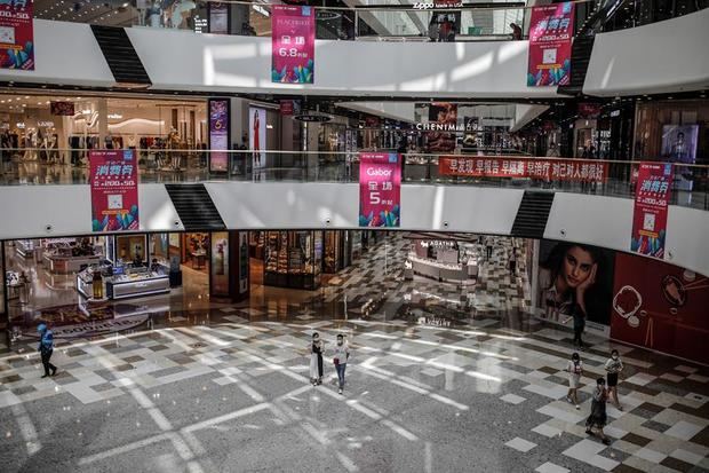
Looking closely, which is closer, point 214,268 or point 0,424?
point 0,424

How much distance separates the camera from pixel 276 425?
13406 millimetres

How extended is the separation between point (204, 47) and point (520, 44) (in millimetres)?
9334

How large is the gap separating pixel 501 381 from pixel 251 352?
6.93 metres

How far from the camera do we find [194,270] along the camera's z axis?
29938 millimetres

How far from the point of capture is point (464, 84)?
19.5 meters

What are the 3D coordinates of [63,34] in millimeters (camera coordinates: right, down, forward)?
(-7811, -5402, 17297)

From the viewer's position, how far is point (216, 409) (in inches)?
558

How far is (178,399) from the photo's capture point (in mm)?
14719

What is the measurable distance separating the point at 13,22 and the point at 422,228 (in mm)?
12486

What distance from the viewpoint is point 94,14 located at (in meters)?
17.5

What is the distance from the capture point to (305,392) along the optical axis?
15250 millimetres

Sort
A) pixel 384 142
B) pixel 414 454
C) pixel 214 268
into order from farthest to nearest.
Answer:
pixel 384 142 > pixel 214 268 > pixel 414 454

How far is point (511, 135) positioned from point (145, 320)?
35.1 metres

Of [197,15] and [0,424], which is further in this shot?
[197,15]

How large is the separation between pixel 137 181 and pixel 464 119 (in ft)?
96.5

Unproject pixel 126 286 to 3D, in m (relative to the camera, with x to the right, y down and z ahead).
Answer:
(-8.69, 1.92, 24.56)

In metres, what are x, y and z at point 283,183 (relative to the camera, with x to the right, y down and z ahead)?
(-2.24, -1.65, 20.19)

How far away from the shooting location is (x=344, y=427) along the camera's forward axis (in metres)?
13.4

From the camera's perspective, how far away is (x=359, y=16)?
2022cm

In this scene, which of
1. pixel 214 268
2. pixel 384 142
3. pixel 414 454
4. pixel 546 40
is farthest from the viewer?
pixel 384 142

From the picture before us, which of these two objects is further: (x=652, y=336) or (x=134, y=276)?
(x=134, y=276)

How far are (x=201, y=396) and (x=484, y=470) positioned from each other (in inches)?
264
